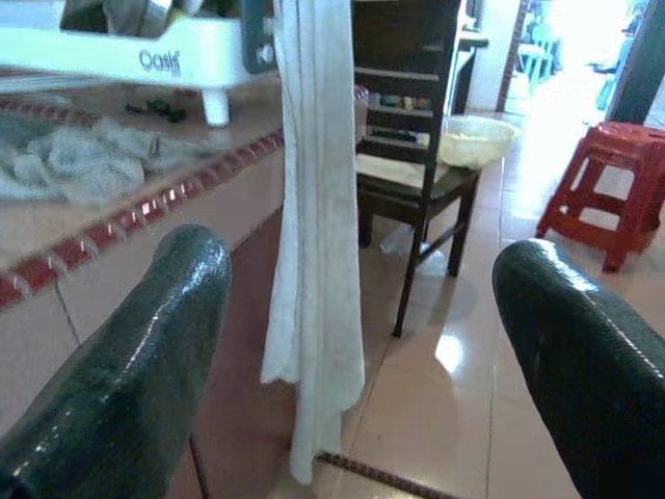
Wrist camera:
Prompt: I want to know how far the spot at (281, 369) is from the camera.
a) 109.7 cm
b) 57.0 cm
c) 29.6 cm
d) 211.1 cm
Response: b)

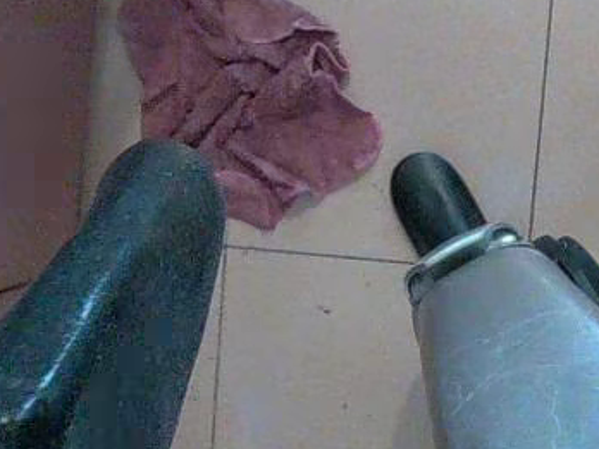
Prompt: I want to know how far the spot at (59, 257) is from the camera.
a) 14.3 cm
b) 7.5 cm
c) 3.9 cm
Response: b)

